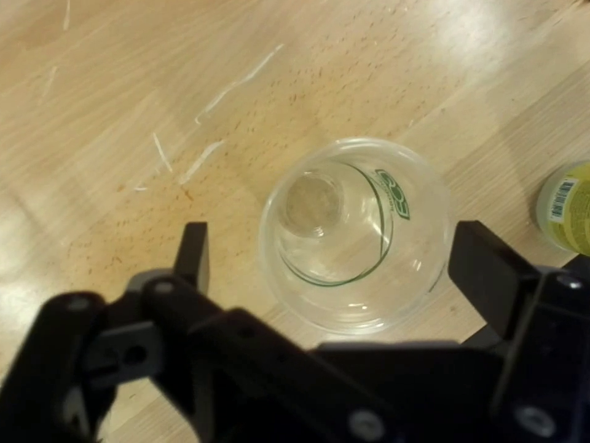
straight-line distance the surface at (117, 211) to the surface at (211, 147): 8 cm
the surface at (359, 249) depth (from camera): 34 cm
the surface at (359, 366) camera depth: 9 cm
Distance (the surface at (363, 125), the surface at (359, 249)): 9 cm
